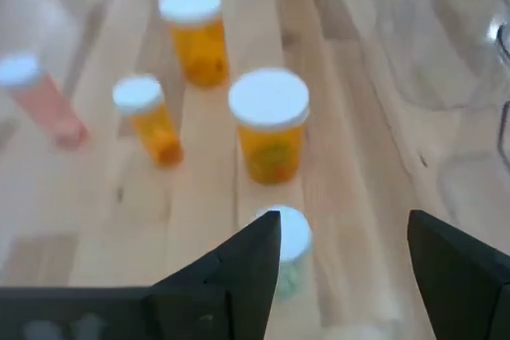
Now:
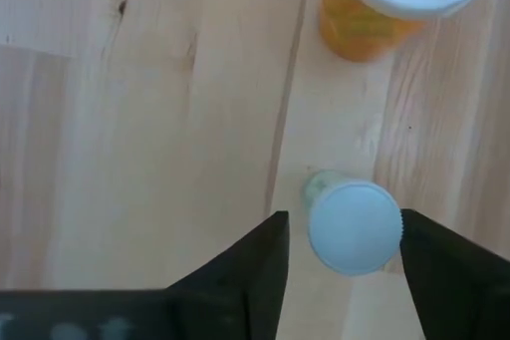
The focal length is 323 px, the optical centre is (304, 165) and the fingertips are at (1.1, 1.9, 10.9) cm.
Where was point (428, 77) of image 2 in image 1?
[326, 181]
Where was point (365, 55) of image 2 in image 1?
[279, 173]
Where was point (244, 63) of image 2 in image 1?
[204, 207]
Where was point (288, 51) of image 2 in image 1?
[232, 192]
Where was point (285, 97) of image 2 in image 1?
[236, 220]
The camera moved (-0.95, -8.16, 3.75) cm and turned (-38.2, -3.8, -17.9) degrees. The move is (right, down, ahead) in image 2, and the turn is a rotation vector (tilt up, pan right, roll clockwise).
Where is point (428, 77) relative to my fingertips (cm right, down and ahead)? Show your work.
Match in image 1: (326, 181)
Lens distortion: small
Corrected for the turn = (326, 181) rotated by (38.2, 3.8, 17.9) degrees = (387, -48)
Parallax in y = -48 - 77 = -125 px
Pixels from centre = -48 - 165 = -213 px
Depth = (focal length * move down - pixels from centre * move ahead) / parallax = (323 * (-8.16) - (-213) * 3.75) / (-125) = (-2635.68 - (-798.75)) / (-125) = -1836.93 / (-125) = 14.7 cm
Right of the camera = (x - centre x) * depth / focal length = (428 - 304) * 14.7 / 323 = 5.6 cm
Down from the camera = (y - centre y) * depth / focal length = (77 - 165) * 14.7 / 323 = -4.0 cm
Offset = (right, down, depth) - fingertips = (5.6, -4.0, 14.7) - (1.1, 1.9, 10.9) = (4.5, -5.9, 3.8) cm
Would the fingertips close on that exact spot? no
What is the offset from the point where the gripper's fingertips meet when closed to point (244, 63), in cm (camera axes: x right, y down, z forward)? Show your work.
Match in image 1: (204, 207)
Lens distortion: small
Corrected for the turn = (204, 207) rotated by (38.2, 3.8, 17.9) degrees = (240, -60)
Parallax in y = -60 - 63 = -123 px
Pixels from centre = -60 - 165 = -225 px
Depth = (focal length * move down - pixels from centre * move ahead) / parallax = (323 * (-8.16) - (-225) * 3.75) / (-123) = (-2635.68 - (-843.75)) / (-123) = -1791.93 / (-123) = 14.6 cm
Right of the camera = (x - centre x) * depth / focal length = (244 - 304) * 14.6 / 323 = -2.7 cm
Down from the camera = (y - centre y) * depth / focal length = (63 - 165) * 14.6 / 323 = -4.6 cm
Offset = (right, down, depth) - fingertips = (-2.7, -4.6, 14.6) - (1.1, 1.9, 10.9) = (-3.8, -6.5, 3.7) cm
Would the fingertips close on that exact spot? no
